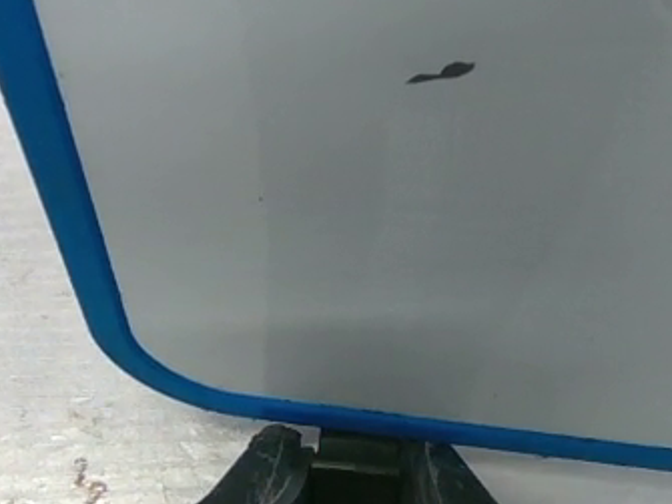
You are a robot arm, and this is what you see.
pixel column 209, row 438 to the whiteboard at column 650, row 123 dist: 9.8 cm.
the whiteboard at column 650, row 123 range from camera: 8.1 cm.
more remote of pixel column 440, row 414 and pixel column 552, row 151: Pixel column 440, row 414.
